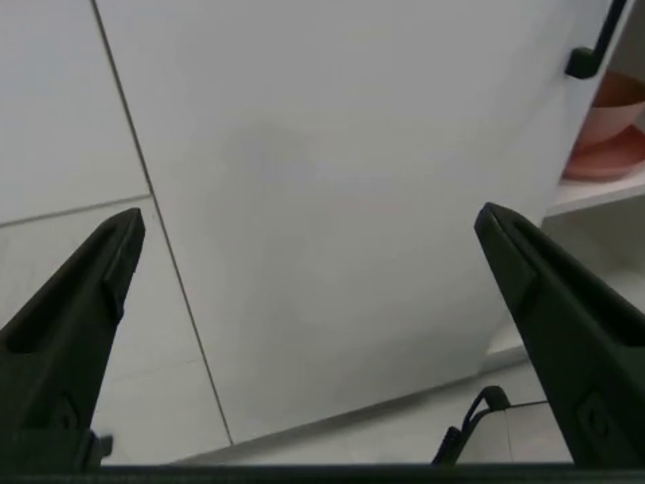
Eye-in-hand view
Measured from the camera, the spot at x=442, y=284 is 48.7 cm away.
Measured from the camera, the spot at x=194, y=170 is 31.8 cm away.
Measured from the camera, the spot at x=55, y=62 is 25.0 cm away.
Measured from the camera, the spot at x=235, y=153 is 31.9 cm away.
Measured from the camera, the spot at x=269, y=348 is 47.2 cm away.
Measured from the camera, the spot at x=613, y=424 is 8.2 cm away.
